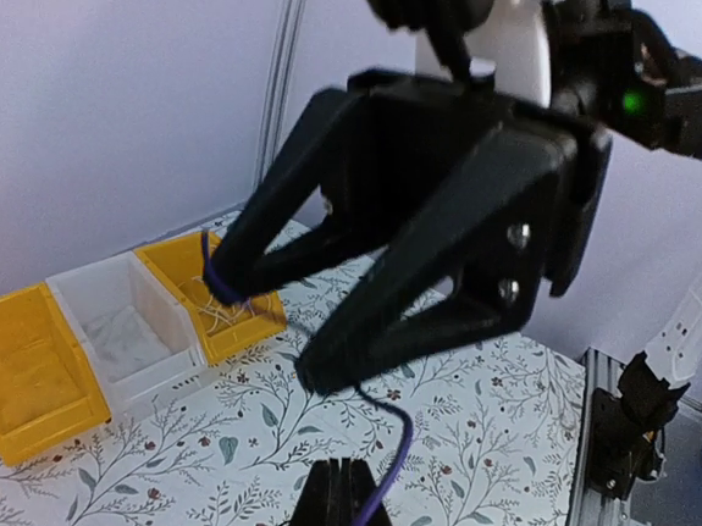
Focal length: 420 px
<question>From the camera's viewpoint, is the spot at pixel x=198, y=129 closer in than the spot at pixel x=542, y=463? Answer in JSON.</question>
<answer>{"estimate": false}</answer>
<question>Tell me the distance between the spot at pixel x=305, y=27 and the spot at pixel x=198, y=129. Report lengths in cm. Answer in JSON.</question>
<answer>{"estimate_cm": 28.7}</answer>
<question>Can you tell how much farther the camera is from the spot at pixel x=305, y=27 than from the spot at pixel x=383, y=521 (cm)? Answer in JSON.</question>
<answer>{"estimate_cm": 63.7}</answer>
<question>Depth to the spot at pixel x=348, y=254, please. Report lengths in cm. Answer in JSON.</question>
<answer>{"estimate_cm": 16.1}</answer>
